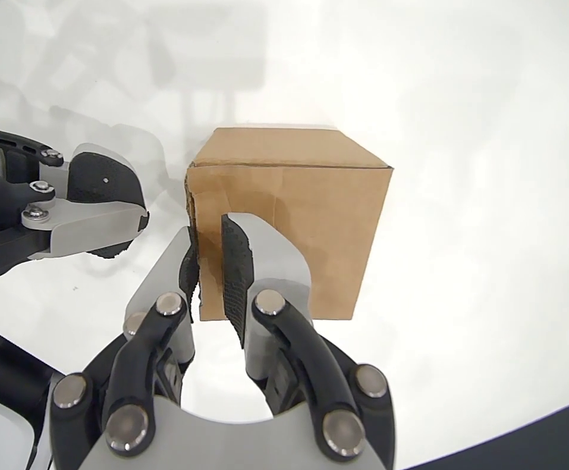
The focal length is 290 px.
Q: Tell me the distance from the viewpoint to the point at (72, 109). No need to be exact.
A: Approximately 16 centimetres.
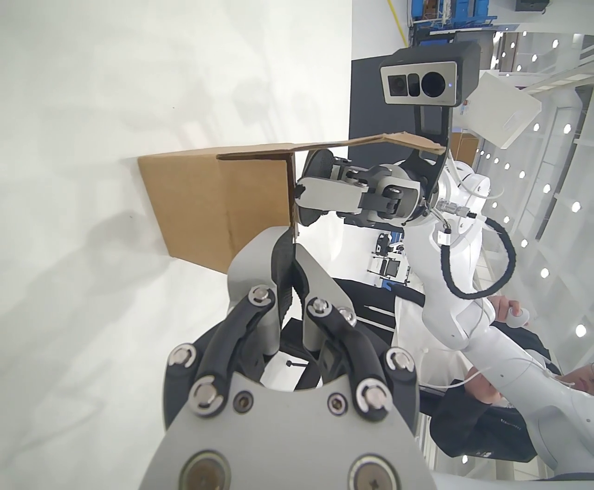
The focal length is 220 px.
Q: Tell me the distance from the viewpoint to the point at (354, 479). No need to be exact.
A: Approximately 5 centimetres.
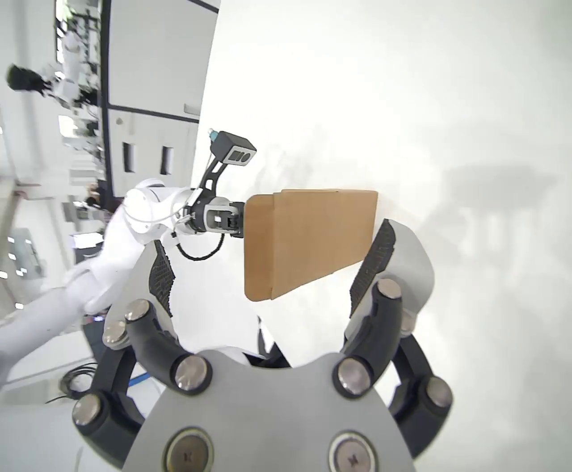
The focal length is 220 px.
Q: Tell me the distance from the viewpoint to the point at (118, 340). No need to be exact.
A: Approximately 7 centimetres.
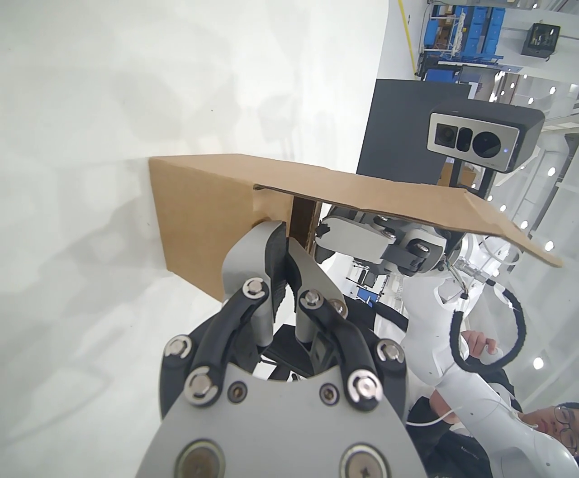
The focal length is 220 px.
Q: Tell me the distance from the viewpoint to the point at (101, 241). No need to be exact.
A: Approximately 12 centimetres.
